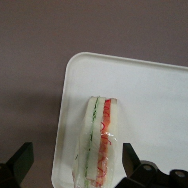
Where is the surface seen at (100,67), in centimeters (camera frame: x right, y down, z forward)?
(1.2, -4.8, 27.6)

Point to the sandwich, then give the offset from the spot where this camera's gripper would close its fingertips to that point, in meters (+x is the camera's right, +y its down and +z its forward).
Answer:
(99,142), offset (0.023, 0.011, 0.041)

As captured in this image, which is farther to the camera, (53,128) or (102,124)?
(53,128)

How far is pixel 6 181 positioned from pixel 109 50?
24.4 cm

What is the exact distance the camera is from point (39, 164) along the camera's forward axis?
0.286 m

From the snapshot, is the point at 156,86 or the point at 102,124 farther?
the point at 156,86

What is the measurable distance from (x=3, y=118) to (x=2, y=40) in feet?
0.479

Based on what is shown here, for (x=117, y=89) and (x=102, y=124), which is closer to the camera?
(x=102, y=124)

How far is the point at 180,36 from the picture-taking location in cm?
27.4

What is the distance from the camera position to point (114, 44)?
0.276 meters

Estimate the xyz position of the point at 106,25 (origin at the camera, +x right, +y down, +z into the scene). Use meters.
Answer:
(0.022, -0.124, 0.275)

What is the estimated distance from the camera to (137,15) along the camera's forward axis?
0.274 metres

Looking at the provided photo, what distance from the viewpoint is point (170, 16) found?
0.273 m

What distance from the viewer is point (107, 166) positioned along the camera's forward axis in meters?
0.197

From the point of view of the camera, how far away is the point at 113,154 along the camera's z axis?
0.205 meters

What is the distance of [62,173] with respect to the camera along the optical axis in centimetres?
28.3

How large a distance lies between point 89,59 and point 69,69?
3.9 cm

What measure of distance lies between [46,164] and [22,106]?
0.395 feet
